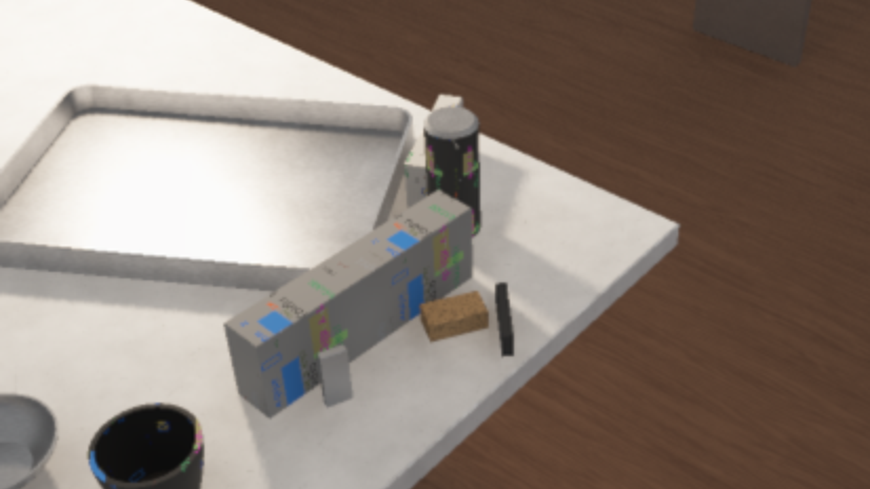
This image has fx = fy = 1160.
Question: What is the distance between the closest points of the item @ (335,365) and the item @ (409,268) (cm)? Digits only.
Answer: 1.9

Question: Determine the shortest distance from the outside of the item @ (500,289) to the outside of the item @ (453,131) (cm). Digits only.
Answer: 9.4

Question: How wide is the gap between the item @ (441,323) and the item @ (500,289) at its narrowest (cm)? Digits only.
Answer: 0.9

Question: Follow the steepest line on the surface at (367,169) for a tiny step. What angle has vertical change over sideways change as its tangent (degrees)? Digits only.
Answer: 0

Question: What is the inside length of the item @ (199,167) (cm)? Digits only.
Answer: 39.6

